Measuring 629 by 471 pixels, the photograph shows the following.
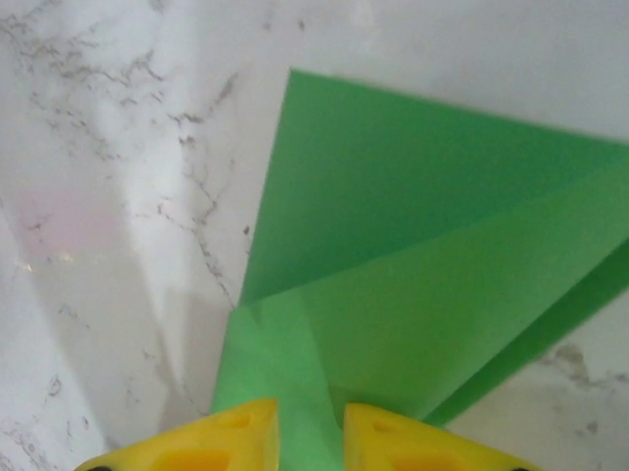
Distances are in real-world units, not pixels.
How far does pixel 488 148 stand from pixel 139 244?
0.117 meters

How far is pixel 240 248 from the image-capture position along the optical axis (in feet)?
0.418

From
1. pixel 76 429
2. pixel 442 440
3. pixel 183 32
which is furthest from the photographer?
pixel 76 429

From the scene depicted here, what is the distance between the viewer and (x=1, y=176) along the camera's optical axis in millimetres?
213

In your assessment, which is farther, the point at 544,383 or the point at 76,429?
the point at 76,429

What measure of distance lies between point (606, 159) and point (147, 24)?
13.6 cm

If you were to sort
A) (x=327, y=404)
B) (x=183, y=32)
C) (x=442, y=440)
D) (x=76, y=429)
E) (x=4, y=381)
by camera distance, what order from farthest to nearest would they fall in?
(x=4, y=381), (x=76, y=429), (x=183, y=32), (x=327, y=404), (x=442, y=440)

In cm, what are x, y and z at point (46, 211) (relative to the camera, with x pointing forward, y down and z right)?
(19.0, -1.0, -11.4)

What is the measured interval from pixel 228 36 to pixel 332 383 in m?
0.096

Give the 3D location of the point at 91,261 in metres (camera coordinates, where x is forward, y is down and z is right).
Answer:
(0.172, 0.010, -0.086)

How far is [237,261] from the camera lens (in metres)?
0.128

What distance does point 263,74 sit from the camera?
120 millimetres

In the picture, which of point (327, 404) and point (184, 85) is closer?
point (327, 404)

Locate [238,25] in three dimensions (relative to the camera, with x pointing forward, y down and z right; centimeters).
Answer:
(12.4, -5.7, -2.1)

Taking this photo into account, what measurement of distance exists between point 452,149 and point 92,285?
0.475 ft

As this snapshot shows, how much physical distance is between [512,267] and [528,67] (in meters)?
0.038

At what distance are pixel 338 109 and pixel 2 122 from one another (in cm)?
18.6

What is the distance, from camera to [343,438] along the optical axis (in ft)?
0.307

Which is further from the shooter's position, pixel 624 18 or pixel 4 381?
pixel 4 381

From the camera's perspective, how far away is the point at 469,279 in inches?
3.03

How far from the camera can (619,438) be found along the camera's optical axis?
78 millimetres

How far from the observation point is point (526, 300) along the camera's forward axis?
0.243ft

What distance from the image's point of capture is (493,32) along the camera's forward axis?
0.088m
